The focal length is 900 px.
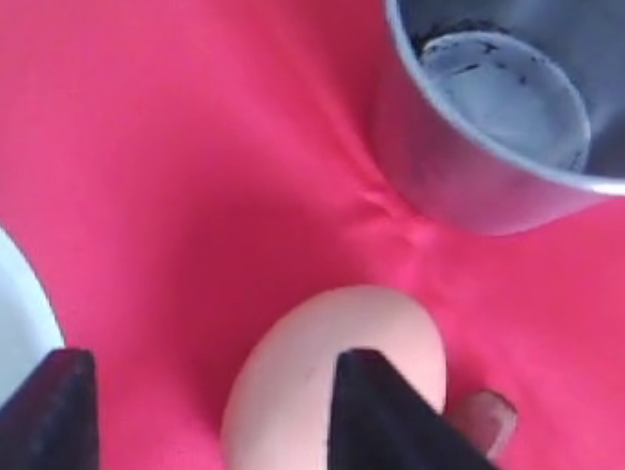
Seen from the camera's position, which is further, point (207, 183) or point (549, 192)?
point (207, 183)

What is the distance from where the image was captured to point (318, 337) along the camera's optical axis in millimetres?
194

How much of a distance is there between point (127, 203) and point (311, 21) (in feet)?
0.233

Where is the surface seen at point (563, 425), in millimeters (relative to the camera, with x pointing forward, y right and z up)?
(227, 59, -44)

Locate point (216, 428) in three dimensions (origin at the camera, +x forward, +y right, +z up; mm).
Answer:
(221, -23, -47)

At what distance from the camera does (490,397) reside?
0.222 m

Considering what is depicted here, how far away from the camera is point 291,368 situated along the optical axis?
0.192m

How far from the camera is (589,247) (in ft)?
0.776

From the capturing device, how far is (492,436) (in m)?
0.219

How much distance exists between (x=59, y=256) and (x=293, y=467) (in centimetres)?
8.2

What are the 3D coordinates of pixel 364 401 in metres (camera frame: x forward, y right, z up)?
(0.103, 0.006, -0.018)

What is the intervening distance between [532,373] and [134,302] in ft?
0.324

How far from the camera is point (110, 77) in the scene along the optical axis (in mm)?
237

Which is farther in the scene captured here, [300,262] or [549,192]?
[300,262]

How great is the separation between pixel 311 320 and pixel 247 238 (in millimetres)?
41

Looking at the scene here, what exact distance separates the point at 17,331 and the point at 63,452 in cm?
9.5

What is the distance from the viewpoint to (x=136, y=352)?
0.733 ft

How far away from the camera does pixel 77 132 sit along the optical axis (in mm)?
233

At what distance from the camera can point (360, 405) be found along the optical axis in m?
0.103

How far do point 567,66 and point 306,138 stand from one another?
0.072 metres
